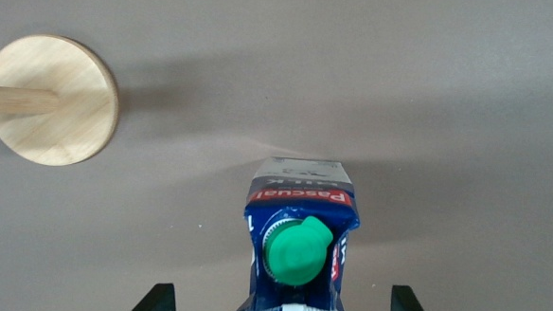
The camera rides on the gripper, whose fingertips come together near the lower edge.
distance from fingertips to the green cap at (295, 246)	0.029 m
